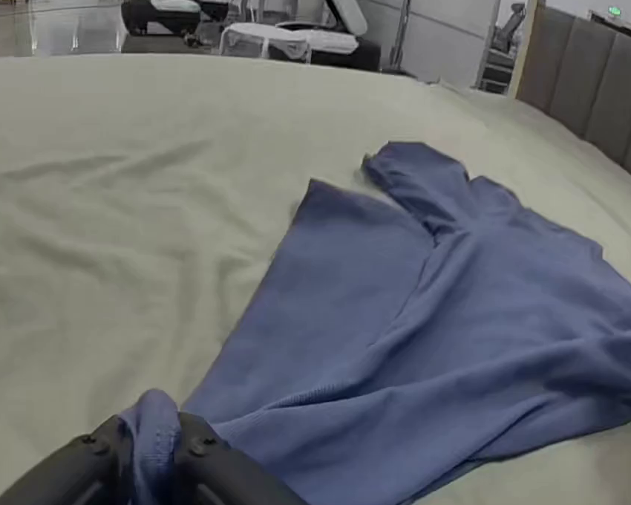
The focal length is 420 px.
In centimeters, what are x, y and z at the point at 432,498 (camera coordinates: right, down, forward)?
(7.7, 13.5, 21.5)

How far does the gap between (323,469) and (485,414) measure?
136 mm

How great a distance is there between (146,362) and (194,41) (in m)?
3.486

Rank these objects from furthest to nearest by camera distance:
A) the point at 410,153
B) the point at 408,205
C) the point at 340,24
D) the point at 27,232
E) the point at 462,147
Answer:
the point at 340,24 → the point at 462,147 → the point at 410,153 → the point at 408,205 → the point at 27,232

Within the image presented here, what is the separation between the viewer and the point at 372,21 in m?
3.766

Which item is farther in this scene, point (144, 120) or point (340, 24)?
point (340, 24)

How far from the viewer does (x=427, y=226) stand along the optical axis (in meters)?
0.431

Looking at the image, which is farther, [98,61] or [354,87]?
[354,87]

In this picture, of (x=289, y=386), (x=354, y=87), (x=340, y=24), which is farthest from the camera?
(x=340, y=24)

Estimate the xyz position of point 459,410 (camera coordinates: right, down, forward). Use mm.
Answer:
(97, 96, 255)

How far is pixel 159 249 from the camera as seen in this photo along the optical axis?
31.1 centimetres

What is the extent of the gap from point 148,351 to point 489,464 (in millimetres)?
228

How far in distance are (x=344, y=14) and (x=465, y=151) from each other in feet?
7.470

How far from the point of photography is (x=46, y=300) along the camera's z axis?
23.8 centimetres

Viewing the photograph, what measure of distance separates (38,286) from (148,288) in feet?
0.259

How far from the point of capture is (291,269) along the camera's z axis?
32.6 cm

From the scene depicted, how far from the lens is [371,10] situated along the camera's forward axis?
147.02 inches

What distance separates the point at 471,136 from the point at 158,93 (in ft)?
1.949

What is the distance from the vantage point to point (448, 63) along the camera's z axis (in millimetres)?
3065

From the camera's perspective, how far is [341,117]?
2.269 ft

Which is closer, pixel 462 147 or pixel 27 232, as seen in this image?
pixel 27 232

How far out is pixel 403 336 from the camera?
0.939 feet

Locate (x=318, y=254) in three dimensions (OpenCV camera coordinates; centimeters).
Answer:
(0.3, 0.2, 34.9)
